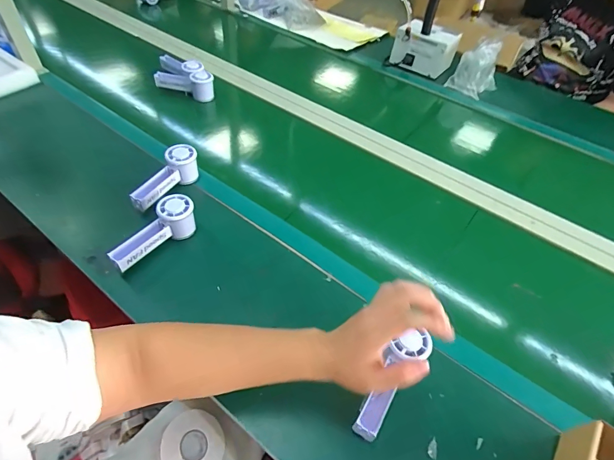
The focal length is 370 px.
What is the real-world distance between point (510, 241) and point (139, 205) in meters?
0.725

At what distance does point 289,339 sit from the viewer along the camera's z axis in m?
0.412

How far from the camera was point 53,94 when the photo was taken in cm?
93.7

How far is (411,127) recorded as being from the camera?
4.559ft

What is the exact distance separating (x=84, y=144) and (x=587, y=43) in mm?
1575

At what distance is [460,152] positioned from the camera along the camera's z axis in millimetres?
1512

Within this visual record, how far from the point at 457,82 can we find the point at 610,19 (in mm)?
570

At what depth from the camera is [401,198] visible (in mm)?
840

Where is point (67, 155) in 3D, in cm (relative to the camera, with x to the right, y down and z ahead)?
(-55.9, -17.5, 83.9)

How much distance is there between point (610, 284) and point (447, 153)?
36.44 inches

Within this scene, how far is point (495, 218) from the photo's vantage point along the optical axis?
758 mm

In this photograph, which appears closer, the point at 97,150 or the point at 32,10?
the point at 97,150

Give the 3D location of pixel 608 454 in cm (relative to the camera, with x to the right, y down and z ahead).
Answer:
(33.2, 24.7, 41.8)

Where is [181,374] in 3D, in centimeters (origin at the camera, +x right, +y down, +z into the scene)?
(-14.7, 16.8, 43.0)

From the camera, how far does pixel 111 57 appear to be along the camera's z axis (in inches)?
73.12

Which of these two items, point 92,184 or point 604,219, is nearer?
point 92,184

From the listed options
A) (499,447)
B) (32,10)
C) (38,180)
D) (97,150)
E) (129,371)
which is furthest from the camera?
(32,10)

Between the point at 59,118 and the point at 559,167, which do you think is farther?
the point at 559,167

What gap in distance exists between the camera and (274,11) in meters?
1.387

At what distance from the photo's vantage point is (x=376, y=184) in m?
0.886

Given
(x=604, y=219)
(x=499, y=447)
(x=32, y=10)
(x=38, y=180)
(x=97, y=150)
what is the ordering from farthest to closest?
1. (x=32, y=10)
2. (x=604, y=219)
3. (x=97, y=150)
4. (x=38, y=180)
5. (x=499, y=447)

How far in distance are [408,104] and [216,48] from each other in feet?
3.319

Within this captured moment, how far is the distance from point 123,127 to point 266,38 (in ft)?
2.657
